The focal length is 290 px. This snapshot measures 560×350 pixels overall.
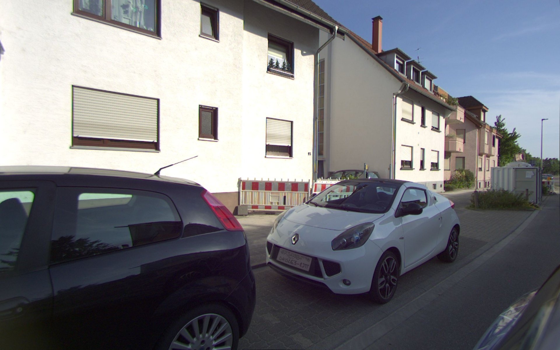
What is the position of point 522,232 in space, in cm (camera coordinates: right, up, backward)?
(631, -149, -742)

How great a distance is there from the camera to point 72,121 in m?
6.26

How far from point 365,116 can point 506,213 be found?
830 cm

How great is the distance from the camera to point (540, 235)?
22.9 ft

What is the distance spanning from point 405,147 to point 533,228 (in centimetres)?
947

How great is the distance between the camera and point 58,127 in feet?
20.1

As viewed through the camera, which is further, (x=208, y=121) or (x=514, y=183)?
(x=514, y=183)

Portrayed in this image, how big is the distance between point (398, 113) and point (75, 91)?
48.7ft

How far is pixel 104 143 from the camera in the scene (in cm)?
670

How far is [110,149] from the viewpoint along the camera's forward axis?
21.9ft

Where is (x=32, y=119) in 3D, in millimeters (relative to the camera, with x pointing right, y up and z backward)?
(-4919, 1010, -5834)

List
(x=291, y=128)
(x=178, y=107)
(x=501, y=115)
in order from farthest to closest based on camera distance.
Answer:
(x=501, y=115) > (x=291, y=128) > (x=178, y=107)

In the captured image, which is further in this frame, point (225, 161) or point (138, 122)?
point (225, 161)

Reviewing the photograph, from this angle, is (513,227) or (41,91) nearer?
(41,91)

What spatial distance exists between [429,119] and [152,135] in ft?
60.1

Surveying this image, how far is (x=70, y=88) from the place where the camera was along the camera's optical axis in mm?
6211

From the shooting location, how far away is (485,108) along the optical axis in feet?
115

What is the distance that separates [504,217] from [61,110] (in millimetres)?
13360

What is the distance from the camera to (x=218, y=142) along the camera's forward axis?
27.5 ft

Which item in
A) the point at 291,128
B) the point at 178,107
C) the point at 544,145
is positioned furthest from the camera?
the point at 544,145

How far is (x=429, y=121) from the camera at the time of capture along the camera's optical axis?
768 inches

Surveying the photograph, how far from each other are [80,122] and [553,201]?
2194 centimetres

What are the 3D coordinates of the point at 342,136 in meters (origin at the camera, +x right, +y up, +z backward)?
(4.14, 2.09, -18.07)
